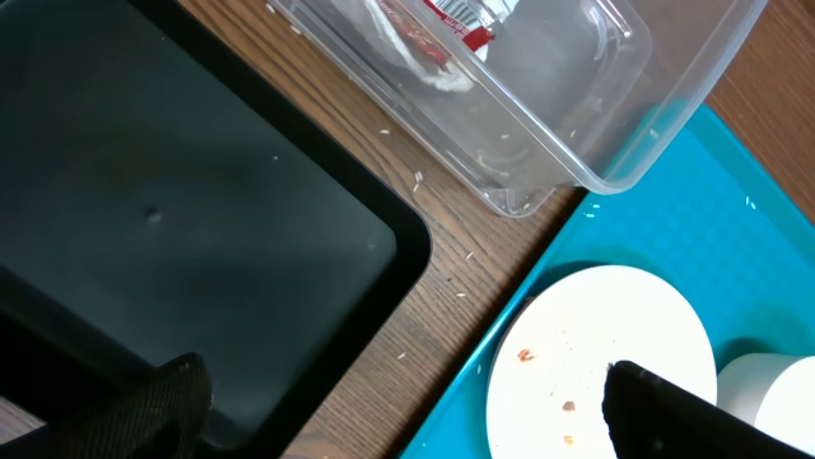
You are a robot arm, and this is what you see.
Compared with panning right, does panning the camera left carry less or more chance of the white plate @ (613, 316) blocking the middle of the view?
Less
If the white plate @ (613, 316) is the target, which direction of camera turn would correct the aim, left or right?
Right
